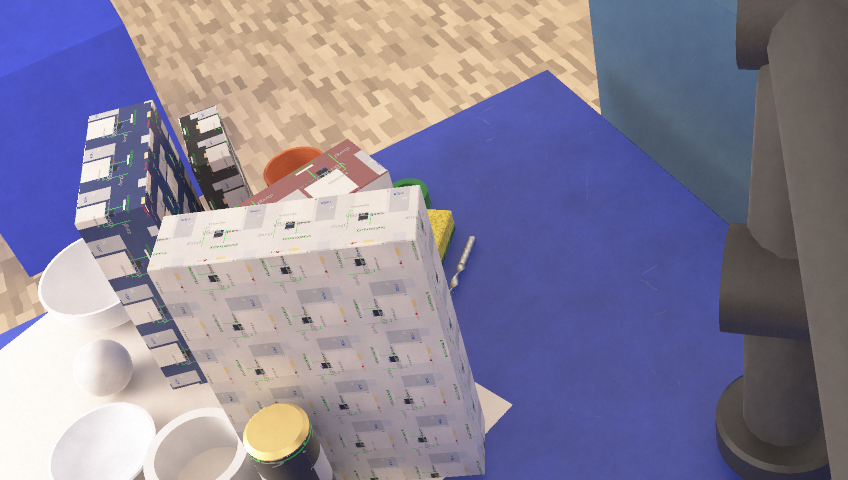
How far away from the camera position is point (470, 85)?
279.7 cm

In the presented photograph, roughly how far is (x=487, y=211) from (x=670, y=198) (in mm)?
191

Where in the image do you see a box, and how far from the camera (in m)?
[130,219], 0.898 m

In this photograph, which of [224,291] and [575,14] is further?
[575,14]

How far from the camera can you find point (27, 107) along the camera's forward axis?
2352mm

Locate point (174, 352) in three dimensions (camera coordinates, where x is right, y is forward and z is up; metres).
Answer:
(-0.236, 1.014, -0.107)

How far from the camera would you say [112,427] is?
40.28 inches

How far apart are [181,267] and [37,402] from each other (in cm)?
42.4

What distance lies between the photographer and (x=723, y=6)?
102.7 cm

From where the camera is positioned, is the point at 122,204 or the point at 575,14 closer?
the point at 122,204

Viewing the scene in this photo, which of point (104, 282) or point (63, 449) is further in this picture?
point (104, 282)

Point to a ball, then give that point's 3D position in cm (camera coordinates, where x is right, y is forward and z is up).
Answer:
[102, 368], at (-30.8, 102.6, -12.3)

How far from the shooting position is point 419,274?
0.740m

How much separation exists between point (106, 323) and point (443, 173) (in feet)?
1.301

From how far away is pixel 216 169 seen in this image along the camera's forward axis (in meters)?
1.028

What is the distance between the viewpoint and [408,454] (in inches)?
35.24

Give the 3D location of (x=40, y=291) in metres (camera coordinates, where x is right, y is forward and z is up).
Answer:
(-0.399, 1.113, -0.054)

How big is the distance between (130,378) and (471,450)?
1.220 ft

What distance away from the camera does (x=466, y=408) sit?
85.2 cm
